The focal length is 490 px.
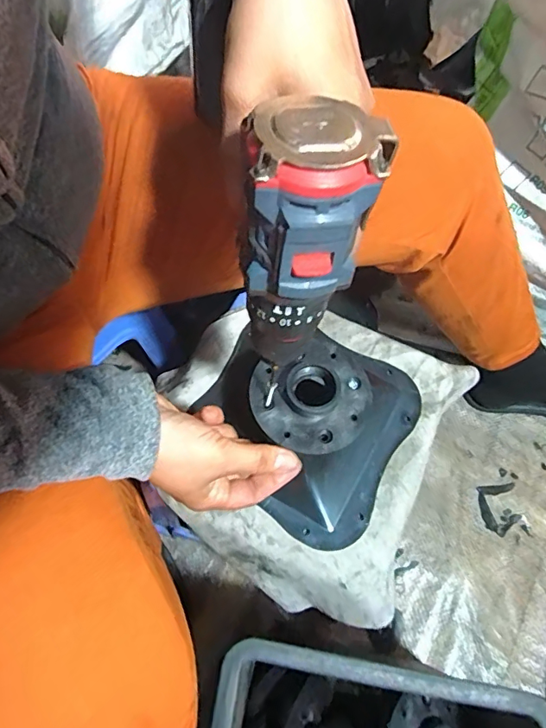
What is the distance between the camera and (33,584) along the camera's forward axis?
0.267 m

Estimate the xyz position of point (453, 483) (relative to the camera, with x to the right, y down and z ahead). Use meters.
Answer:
(0.254, 0.169, 0.686)

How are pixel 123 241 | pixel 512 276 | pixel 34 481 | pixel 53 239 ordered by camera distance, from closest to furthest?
pixel 34 481, pixel 53 239, pixel 123 241, pixel 512 276

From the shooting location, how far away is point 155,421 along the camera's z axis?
0.968 ft

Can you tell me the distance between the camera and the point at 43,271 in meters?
0.323

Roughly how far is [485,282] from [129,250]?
1.153 feet

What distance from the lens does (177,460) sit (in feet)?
1.005

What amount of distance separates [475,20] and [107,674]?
1376mm

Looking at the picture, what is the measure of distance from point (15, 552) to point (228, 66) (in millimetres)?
277

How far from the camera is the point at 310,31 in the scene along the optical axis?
0.224 meters

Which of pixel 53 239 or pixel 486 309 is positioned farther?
pixel 486 309

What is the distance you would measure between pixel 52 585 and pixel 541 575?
625mm

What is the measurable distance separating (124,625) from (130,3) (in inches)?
37.07

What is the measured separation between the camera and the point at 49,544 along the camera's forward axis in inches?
11.15

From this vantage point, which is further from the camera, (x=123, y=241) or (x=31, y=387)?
(x=123, y=241)

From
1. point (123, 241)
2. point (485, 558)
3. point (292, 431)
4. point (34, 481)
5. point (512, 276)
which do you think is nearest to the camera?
point (34, 481)

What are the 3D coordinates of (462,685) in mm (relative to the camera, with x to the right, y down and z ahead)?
(148, 250, 378)

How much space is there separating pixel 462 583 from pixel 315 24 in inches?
25.07

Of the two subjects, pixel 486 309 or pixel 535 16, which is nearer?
pixel 535 16

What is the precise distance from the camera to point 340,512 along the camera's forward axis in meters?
0.415

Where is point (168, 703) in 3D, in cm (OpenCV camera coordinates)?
(-5.7, 18.7, 26.7)

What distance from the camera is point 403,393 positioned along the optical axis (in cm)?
46.1

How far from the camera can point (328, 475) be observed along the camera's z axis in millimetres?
420
